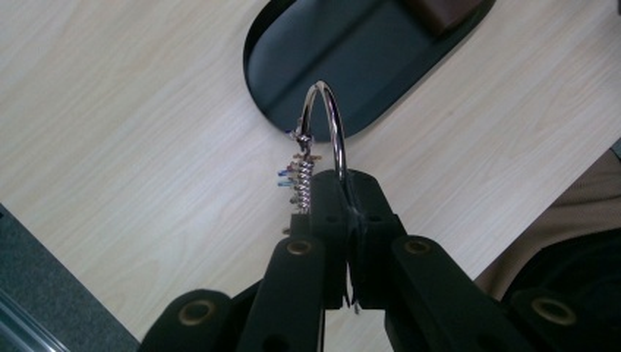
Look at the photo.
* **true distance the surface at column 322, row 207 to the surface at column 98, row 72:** 34 centimetres
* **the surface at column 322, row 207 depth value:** 9 centimetres
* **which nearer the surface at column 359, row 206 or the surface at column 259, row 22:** the surface at column 359, row 206
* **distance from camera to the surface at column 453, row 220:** 34 centimetres
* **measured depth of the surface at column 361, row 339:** 34 centimetres
